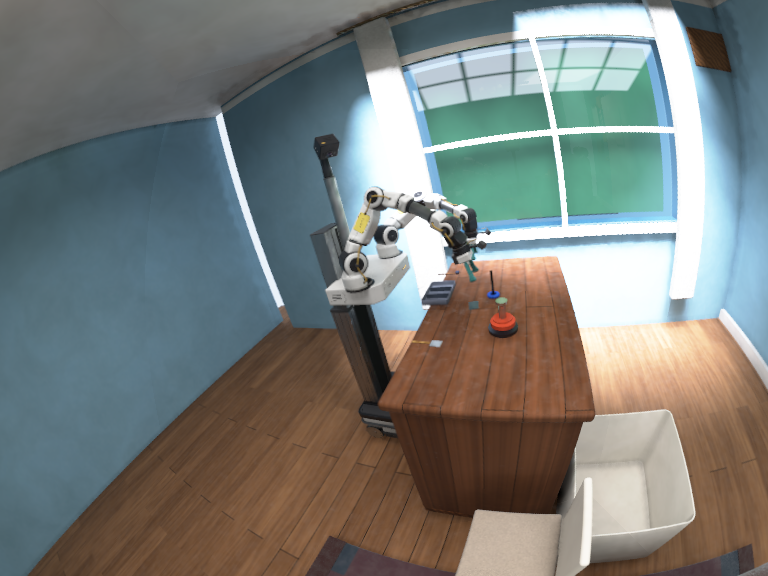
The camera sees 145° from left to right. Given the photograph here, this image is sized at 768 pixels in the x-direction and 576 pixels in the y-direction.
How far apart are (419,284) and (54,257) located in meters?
3.036

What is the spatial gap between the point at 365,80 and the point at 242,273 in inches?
94.71

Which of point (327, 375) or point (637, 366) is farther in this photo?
point (327, 375)

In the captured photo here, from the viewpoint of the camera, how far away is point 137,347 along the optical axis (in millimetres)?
2027

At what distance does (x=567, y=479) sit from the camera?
92.7 cm

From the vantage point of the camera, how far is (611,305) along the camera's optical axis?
1.968 meters

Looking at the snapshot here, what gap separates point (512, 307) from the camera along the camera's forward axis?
1.210m

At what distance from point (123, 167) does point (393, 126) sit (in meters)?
2.400

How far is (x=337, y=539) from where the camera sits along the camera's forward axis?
3.709 feet

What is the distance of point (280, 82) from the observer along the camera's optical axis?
2.164 meters

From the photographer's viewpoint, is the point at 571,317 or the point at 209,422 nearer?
the point at 571,317

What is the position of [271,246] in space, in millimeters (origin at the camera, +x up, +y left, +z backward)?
(441, 1196, -3066)

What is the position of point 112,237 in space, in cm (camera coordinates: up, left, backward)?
(43.0, 231.3, -183.7)

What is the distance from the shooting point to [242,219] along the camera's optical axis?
10.550ft

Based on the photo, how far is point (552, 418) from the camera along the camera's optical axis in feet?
2.226

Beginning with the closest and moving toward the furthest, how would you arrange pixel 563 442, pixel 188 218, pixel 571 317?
pixel 563 442 < pixel 571 317 < pixel 188 218

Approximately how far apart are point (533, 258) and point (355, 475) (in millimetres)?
1623

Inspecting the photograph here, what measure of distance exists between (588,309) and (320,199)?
2.464 metres

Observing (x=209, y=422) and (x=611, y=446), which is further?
(x=209, y=422)

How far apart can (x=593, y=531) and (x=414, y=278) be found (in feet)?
7.307

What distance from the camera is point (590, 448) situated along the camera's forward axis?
1.094 metres

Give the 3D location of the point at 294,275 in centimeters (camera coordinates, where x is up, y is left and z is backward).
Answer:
(13.2, 94.6, -312.1)

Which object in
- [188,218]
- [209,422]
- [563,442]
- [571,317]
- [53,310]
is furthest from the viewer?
[188,218]
